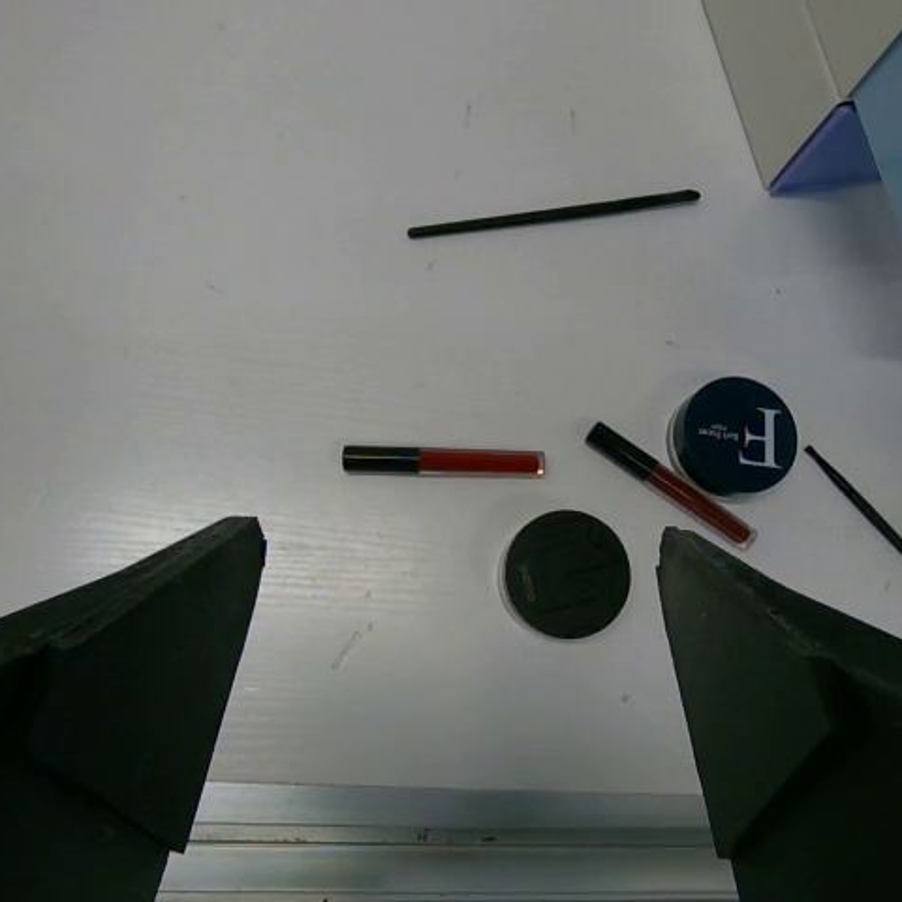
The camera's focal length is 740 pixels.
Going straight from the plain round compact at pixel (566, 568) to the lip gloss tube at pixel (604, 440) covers 76 mm.
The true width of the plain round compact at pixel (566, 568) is 63 mm.
